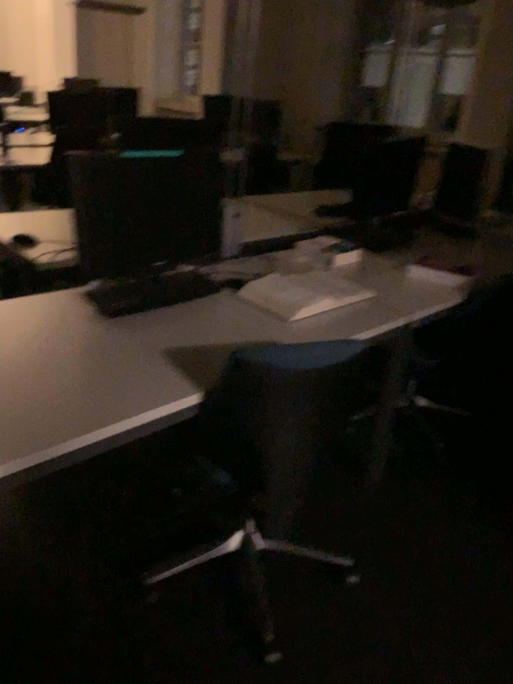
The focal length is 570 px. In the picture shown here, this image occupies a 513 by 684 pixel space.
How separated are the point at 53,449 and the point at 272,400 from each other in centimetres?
49

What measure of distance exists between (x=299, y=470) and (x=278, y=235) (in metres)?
1.15

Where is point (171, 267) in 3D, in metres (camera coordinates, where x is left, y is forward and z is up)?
(0.28, 1.90, 0.22)

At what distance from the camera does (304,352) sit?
4.20 ft

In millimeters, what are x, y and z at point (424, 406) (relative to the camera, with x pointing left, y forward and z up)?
(-809, 2734, -342)

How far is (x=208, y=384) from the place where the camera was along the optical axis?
4.51 feet

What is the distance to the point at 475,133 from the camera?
2867mm

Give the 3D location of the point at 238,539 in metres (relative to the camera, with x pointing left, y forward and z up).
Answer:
(0.06, 1.80, -0.65)

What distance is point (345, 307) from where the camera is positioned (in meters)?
1.82

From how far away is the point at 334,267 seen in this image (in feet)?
7.05

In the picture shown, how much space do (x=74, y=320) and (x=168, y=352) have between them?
324mm

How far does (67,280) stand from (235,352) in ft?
3.65

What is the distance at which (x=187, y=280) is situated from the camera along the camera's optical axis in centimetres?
188

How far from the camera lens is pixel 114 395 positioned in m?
1.28

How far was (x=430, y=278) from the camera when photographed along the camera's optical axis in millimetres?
2176

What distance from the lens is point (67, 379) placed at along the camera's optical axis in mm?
1315
